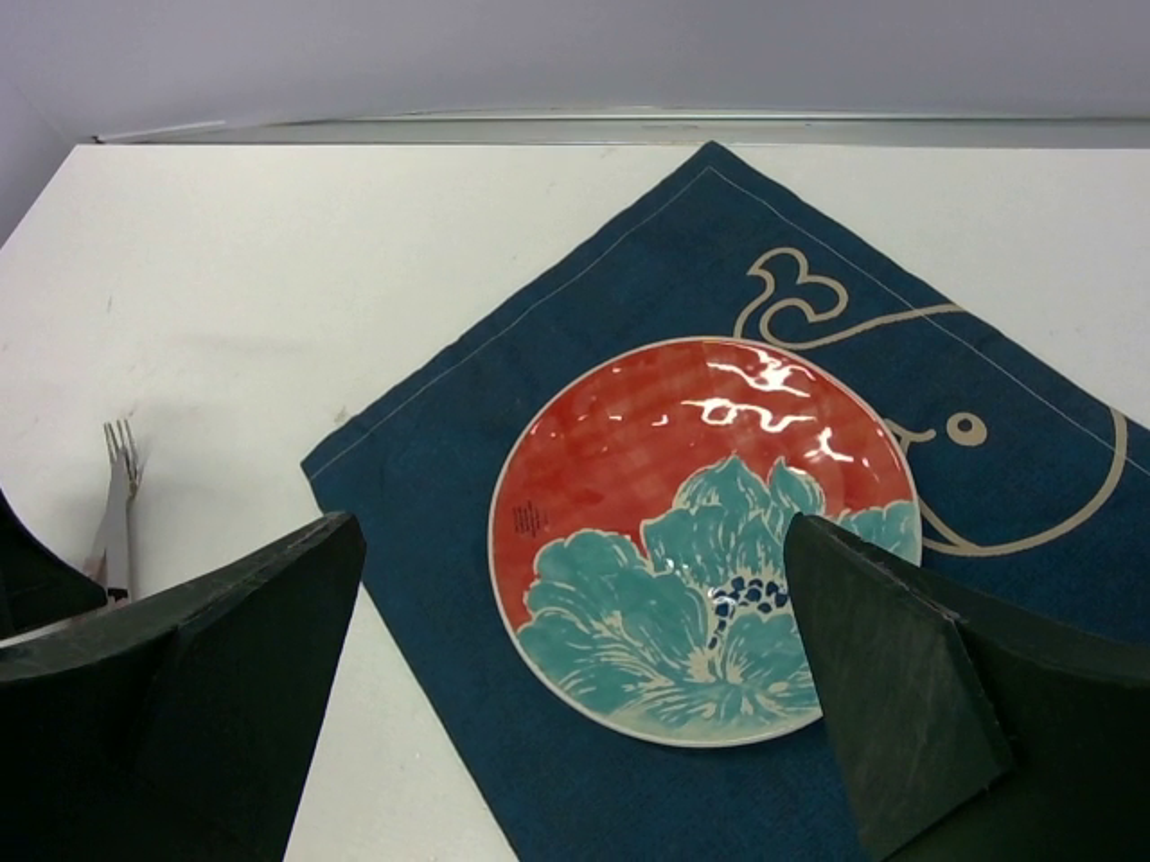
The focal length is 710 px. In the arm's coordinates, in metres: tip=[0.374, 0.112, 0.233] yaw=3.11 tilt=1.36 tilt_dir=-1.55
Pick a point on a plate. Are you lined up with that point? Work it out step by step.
Plate: pixel (649, 492)
Going straight down, the gripper lands at: (687, 685)
Gap right in the picture: about -0.013 m
Gap up in the picture: about 0.102 m
Picture right, in the arm's axes = (cos(yaw), sin(yaw)) = (cos(3.11), sin(3.11)) = (-1.000, 0.032)
Picture up, in the arm's axes = (-sin(yaw), cos(yaw)) = (-0.032, -1.000)
Move = gap right * picture right + gap up * picture up = -0.013 * (-1.000, 0.032) + 0.102 * (-0.032, -1.000) = (0.010, -0.102) m
Target = tip + move = (0.374, 0.112) + (0.010, -0.102) = (0.384, 0.010) m
Length of the move = sqrt(0.010^2 + (-0.102)^2) = 0.102 m
Lined up (within 0.02 m)? 0.102 >= 0.02, so no
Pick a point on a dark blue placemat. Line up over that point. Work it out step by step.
Dark blue placemat: pixel (1032, 476)
Going straight down, the gripper lands at: (687, 685)
Gap right in the picture: about 0.176 m
Gap up in the picture: about 0.092 m
Picture right, in the arm's axes = (cos(yaw), sin(yaw)) = (cos(3.11), sin(3.11)) = (-1.000, 0.032)
Picture up, in the arm's axes = (-sin(yaw), cos(yaw)) = (-0.032, -1.000)
Move = gap right * picture right + gap up * picture up = 0.176 * (-1.000, 0.032) + 0.092 * (-0.032, -1.000) = (-0.179, -0.086) m
Target = tip + move = (0.374, 0.112) + (-0.179, -0.086) = (0.195, 0.026) m
Length of the move = sqrt((-0.179)^2 + (-0.086)^2) = 0.199 m
Lined up to begin with (within 0.02 m)? 0.199 >= 0.02, so no
